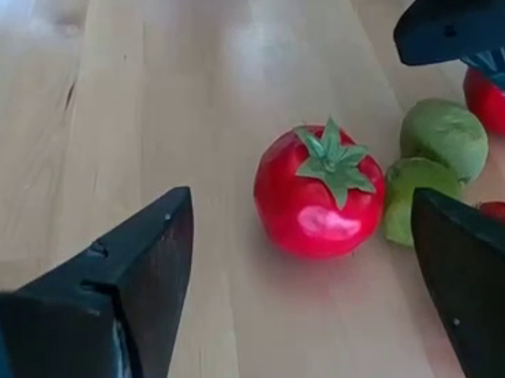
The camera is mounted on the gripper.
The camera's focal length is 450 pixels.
Question: Are both of these false from the camera's view: 'the green fruit near (x=444, y=137) is left of the gripper' and 'the gripper is right of the green fruit near (x=444, y=137)'?
1. no 2. yes
Answer: 2

Question: In the camera's view, shifting the gripper which way, right or left, would widen the sideways gap to the green fruit near (x=444, y=137)?
1. left 2. right
Answer: 1

